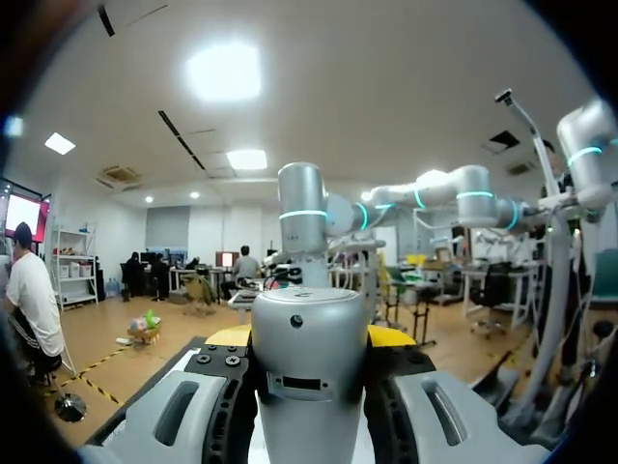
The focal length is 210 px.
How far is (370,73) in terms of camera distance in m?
1.35

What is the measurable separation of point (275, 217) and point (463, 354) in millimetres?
4440

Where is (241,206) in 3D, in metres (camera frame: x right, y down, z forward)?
(-1.724, -0.786, 4.642)

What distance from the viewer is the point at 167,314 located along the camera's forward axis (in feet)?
9.16

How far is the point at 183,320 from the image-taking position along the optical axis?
2.69 meters

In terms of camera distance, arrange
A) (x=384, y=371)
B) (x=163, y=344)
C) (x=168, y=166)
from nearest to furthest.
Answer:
(x=384, y=371)
(x=163, y=344)
(x=168, y=166)

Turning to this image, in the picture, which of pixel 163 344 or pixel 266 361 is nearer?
pixel 266 361

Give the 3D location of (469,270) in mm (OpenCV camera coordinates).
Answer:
(2574, 511, 2642)

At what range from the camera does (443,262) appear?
355.7 cm

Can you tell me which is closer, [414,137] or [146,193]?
[414,137]

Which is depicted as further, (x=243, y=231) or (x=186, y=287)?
(x=243, y=231)

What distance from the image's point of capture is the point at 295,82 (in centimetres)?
151.4

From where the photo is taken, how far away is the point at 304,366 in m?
0.07

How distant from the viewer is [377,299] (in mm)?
2173

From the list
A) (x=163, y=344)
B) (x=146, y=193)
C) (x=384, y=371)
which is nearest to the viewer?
(x=384, y=371)

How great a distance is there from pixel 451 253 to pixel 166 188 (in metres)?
6.31

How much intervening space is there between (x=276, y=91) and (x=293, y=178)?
6.054 ft

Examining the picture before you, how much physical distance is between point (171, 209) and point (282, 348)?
5674mm

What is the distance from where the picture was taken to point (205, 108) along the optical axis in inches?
65.66

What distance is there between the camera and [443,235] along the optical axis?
4474 millimetres

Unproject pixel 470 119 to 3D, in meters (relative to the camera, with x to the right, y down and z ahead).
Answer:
(1.907, -1.460, 1.609)

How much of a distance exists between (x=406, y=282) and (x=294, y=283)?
2.12m

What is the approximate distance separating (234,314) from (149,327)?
5.861 ft
